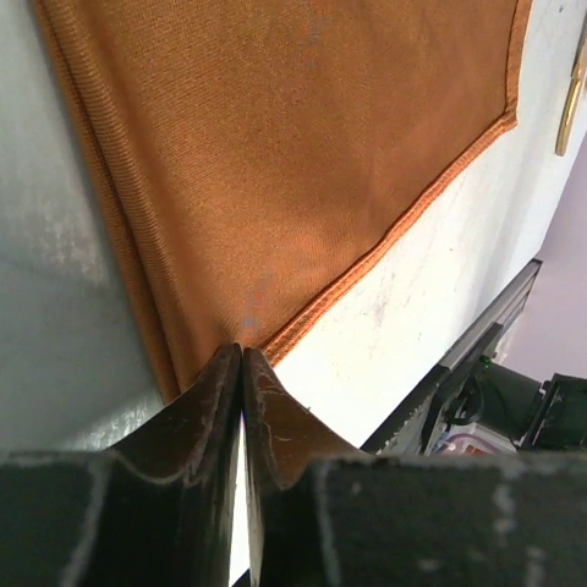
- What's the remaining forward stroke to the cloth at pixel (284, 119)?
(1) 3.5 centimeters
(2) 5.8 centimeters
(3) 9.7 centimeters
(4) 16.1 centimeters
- (1)
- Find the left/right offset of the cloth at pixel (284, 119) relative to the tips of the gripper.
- Right: 1.3 centimeters.
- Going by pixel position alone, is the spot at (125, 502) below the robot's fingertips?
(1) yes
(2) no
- (1)
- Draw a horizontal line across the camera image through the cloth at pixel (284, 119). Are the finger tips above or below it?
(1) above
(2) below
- (2)
